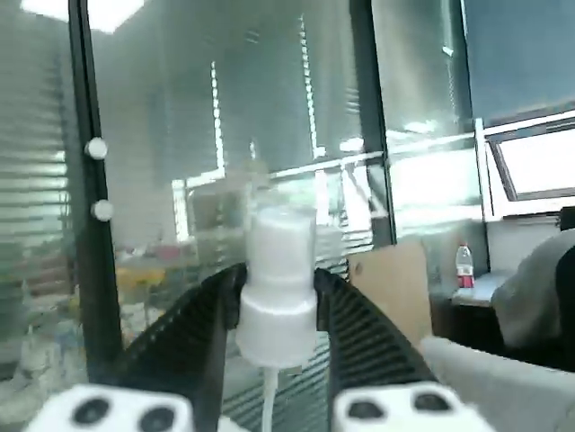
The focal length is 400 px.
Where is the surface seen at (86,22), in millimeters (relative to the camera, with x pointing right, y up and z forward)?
(-295, 272, 569)

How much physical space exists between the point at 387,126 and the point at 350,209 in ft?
1.03

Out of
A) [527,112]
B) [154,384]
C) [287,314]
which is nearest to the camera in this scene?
[154,384]

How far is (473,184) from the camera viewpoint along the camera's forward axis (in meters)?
1.66

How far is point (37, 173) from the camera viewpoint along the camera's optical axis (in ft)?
1.72

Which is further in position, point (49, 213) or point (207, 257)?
point (207, 257)

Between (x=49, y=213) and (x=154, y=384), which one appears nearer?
(x=154, y=384)

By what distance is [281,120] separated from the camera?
0.85 meters

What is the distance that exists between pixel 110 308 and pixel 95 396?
57.6 centimetres

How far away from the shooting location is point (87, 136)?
56.6 centimetres

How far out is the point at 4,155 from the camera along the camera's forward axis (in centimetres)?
49.6

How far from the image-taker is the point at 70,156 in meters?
0.55

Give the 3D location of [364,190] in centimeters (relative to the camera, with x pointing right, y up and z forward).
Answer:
(17.8, 6.9, 107.2)

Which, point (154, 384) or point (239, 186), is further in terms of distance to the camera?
point (239, 186)

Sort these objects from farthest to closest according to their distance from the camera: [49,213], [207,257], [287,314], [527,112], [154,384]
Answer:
[527,112]
[207,257]
[49,213]
[287,314]
[154,384]

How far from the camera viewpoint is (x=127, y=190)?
0.61 meters

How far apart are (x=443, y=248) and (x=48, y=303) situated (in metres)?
1.23

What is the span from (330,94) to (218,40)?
0.33 meters

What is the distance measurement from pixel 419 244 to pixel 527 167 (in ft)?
2.60

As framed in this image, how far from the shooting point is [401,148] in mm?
1235

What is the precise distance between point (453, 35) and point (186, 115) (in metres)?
1.29

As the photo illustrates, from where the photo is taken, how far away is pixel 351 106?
1037 mm

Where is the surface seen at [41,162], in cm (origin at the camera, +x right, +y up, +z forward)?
(-33.1, 7.0, 52.6)
